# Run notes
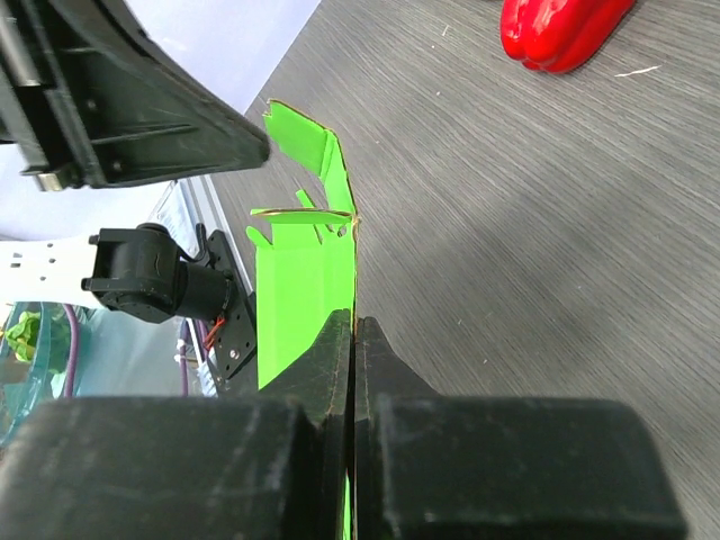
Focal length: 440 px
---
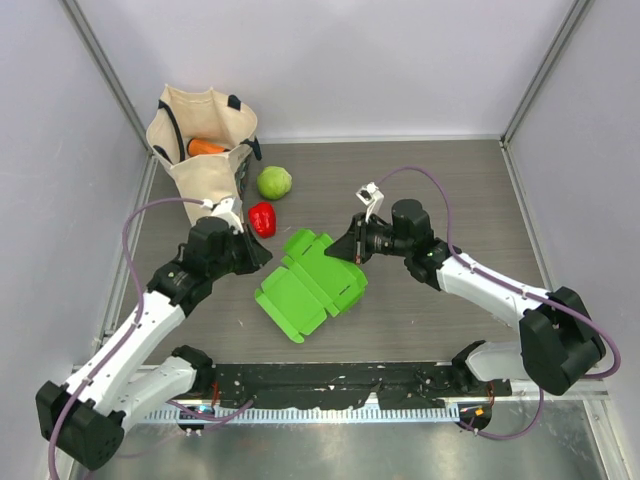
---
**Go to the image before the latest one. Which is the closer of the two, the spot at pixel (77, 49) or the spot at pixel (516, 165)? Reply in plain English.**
For the spot at pixel (77, 49) versus the spot at pixel (516, 165), closer to the camera is the spot at pixel (77, 49).

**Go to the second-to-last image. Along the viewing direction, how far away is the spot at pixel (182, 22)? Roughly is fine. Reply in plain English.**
The spot at pixel (182, 22) lies at roughly 58 centimetres from the camera.

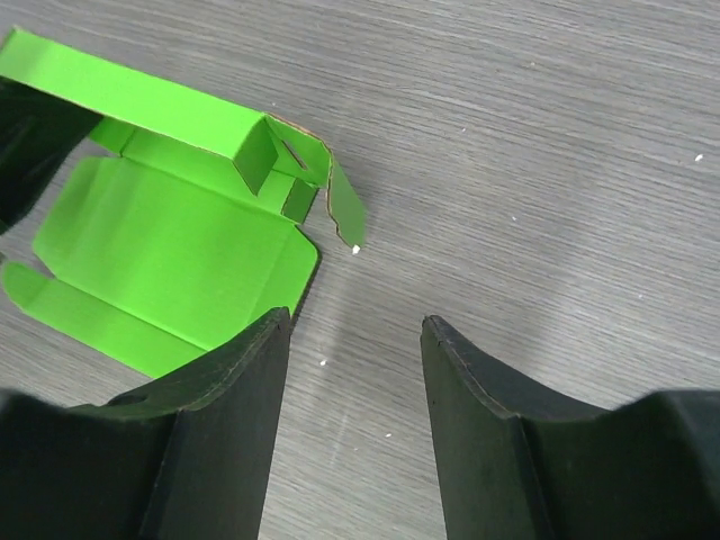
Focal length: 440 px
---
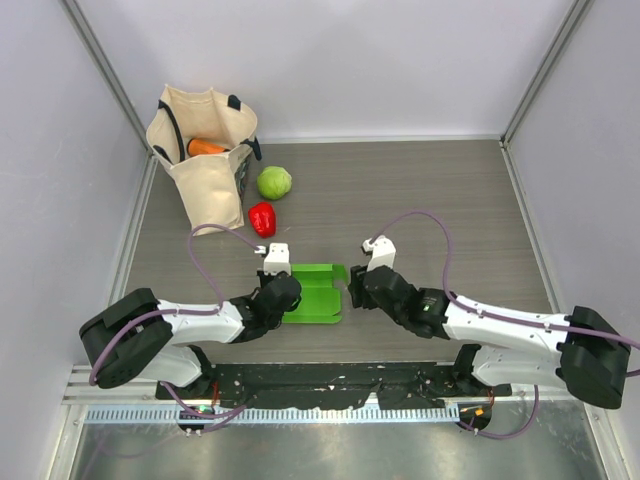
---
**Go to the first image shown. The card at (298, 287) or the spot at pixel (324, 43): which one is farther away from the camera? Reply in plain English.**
Between the card at (298, 287) and the spot at pixel (324, 43), the greater distance from the camera belongs to the spot at pixel (324, 43).

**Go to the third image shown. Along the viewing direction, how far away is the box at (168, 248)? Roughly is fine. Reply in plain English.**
The estimated depth of the box at (168, 248) from the camera is 24 centimetres.

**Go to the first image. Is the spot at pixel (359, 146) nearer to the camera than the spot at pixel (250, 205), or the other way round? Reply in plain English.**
From the camera's viewpoint, the closer of the spot at pixel (250, 205) and the spot at pixel (359, 146) is the spot at pixel (359, 146).

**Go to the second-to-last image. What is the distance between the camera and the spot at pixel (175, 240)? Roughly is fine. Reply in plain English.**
The spot at pixel (175, 240) sits 24 centimetres from the camera.

